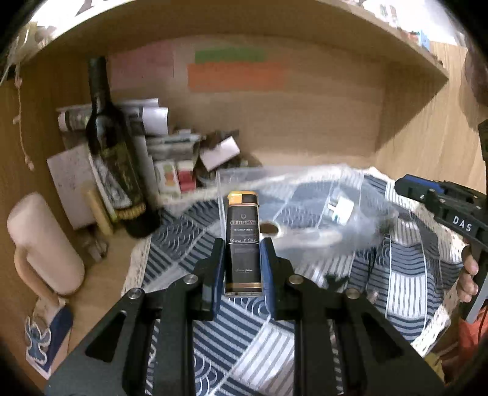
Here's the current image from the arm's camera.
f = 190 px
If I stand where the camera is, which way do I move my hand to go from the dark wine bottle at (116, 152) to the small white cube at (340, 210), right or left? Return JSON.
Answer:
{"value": "right"}
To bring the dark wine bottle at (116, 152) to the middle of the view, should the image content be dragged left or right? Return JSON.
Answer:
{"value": "right"}
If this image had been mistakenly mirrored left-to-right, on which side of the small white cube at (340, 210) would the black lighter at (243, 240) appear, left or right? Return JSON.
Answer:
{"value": "right"}
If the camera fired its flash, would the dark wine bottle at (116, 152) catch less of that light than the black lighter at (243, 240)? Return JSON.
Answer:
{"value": "yes"}
